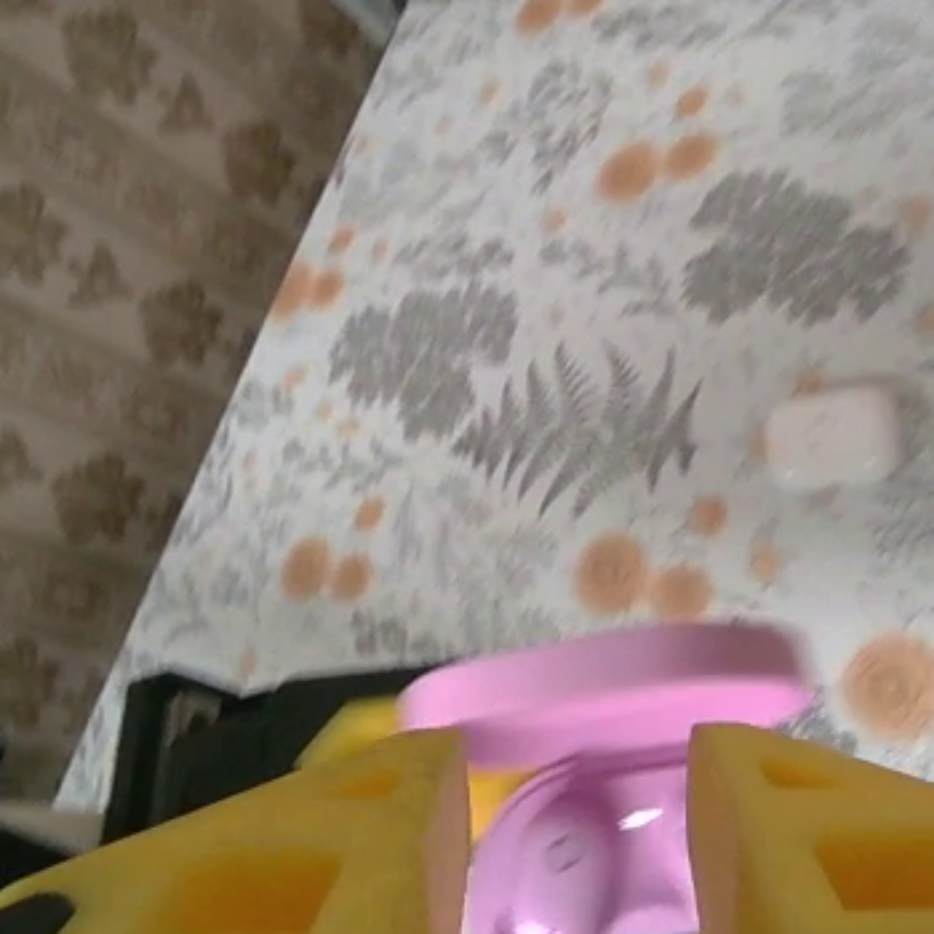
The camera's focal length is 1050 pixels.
- How far from the tips of my gripper is the case at (596,924)?
- Around 7 cm to the case at (596,924).
